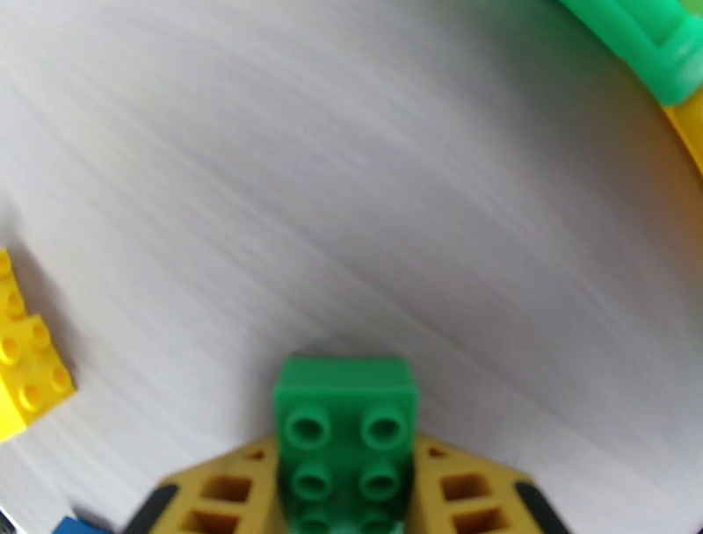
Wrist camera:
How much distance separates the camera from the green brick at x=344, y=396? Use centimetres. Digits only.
7.2
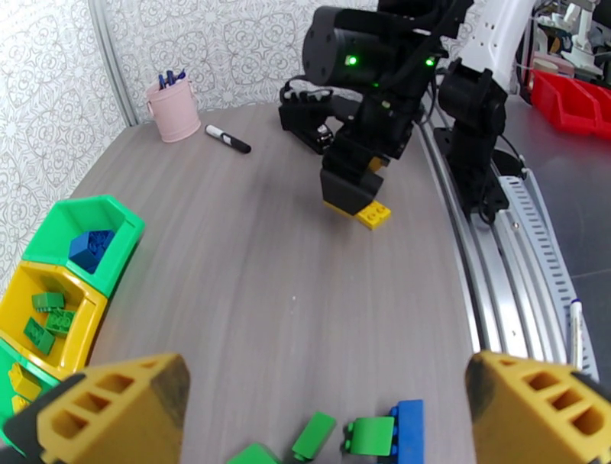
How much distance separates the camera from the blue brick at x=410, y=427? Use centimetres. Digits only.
18.7
